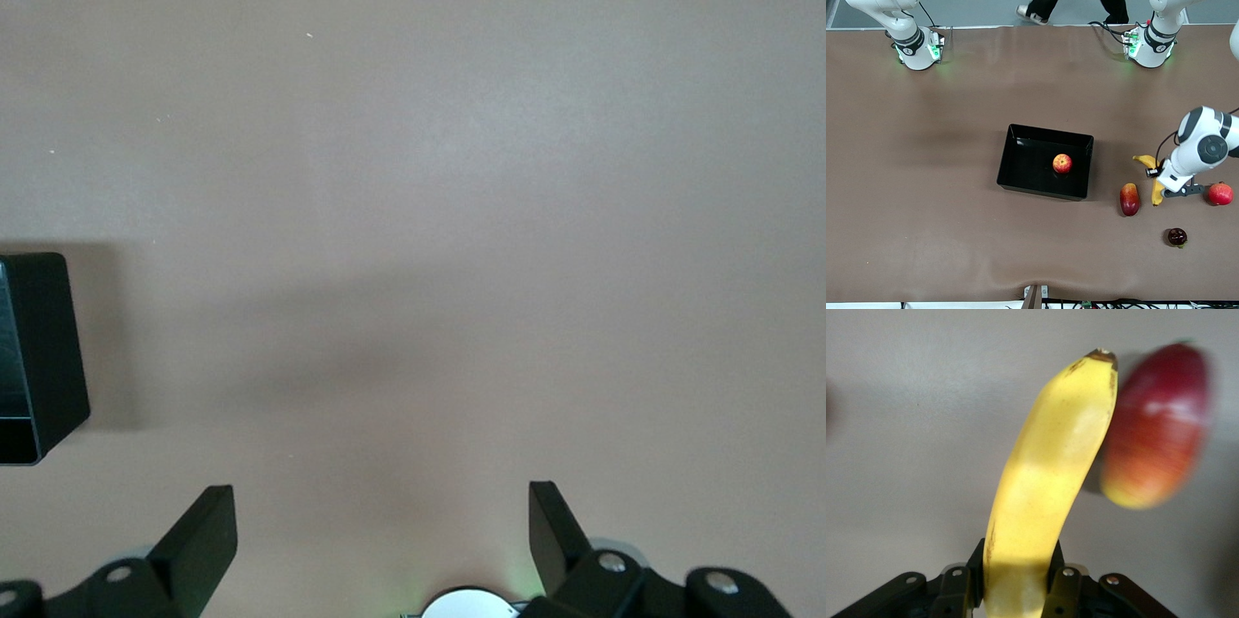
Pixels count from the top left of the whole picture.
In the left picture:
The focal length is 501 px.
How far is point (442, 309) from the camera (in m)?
0.615
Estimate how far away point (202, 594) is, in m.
0.127
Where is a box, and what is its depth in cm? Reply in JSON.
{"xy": [39, 348], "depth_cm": 55.3}
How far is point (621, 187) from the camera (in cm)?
57.4
